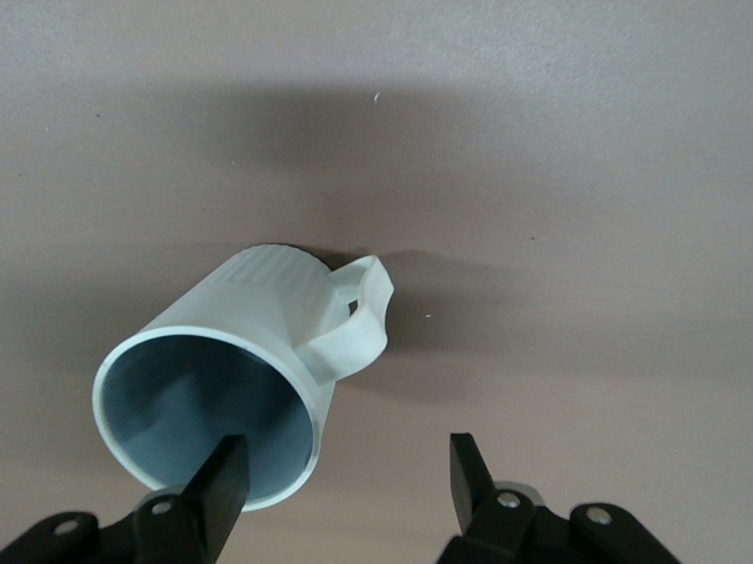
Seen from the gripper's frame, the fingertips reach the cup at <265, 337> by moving 2.7 cm left, 4.3 cm up and 0.6 cm back.
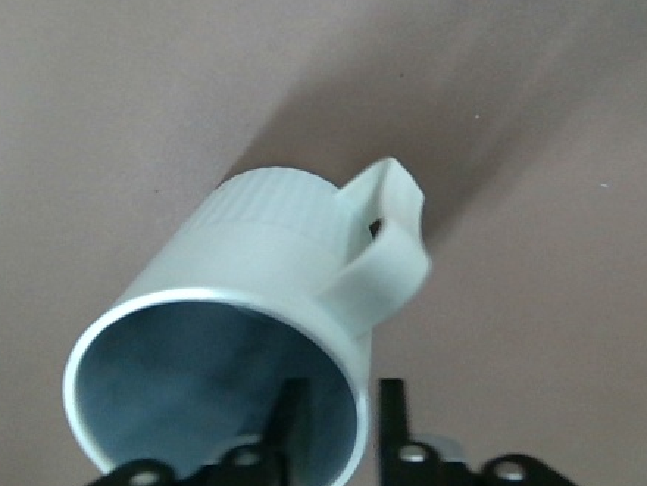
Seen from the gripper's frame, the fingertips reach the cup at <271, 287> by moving 1.6 cm left, 4.2 cm up and 2.2 cm back.
